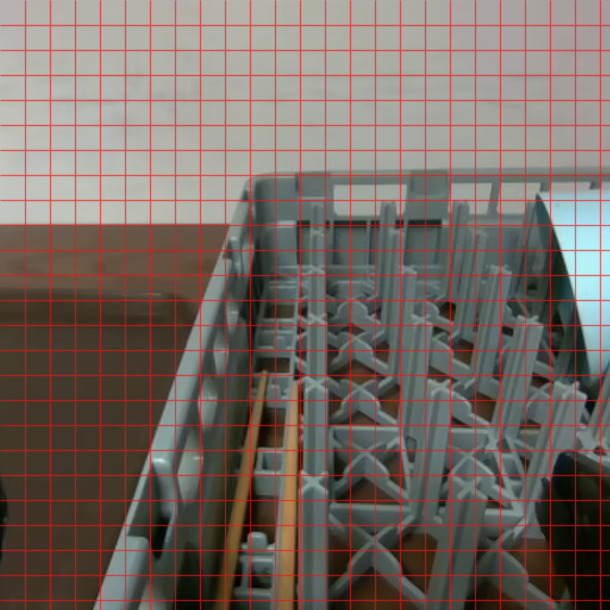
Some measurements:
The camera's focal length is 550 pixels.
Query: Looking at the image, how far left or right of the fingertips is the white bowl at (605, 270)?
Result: right 17.4 cm
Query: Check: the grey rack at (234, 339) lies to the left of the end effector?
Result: yes
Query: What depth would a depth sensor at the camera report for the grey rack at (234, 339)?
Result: about 31.6 cm
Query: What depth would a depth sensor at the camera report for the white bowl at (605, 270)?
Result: about 28.0 cm
